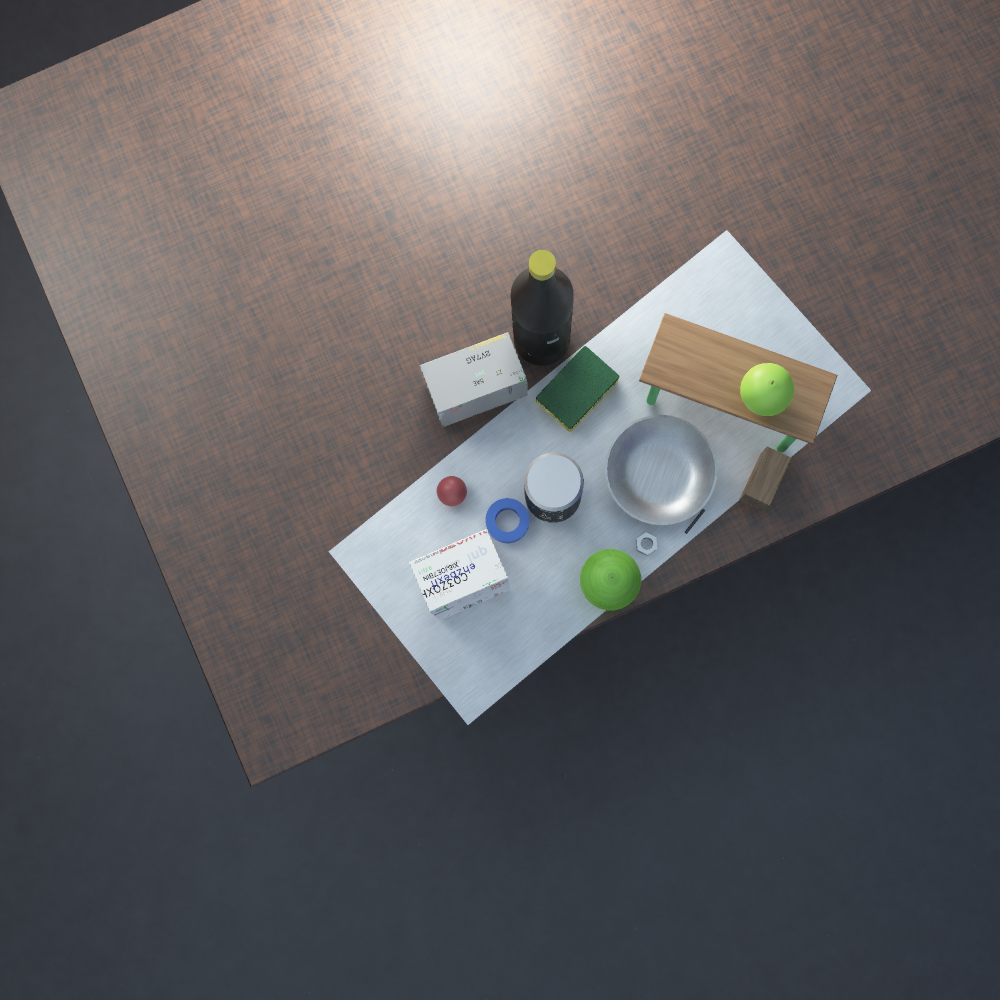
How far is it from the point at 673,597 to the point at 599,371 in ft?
3.31

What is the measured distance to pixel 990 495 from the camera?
8.586 ft

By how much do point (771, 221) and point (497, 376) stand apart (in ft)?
1.46

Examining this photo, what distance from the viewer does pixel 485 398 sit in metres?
1.65

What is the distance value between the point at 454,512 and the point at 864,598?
1.21 meters

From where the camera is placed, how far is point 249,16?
181.4 centimetres

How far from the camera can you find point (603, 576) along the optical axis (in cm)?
160.4

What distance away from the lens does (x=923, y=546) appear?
2.60m

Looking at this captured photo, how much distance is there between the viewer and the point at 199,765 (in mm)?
2581

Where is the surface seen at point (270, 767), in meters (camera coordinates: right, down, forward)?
(-0.295, 0.344, 1.650)

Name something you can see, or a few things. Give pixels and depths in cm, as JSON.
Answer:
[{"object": "bottle", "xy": [542, 310], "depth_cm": 151.5}]

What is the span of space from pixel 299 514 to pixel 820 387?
27.15 inches

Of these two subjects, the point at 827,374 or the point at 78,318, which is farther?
the point at 78,318

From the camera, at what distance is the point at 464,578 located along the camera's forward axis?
1.52m

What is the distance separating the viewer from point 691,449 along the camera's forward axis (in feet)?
5.53

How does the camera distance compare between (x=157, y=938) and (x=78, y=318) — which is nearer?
(x=78, y=318)

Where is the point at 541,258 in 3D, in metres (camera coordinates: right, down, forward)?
(0.046, -0.269, 1.431)

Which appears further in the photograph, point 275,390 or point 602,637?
point 602,637
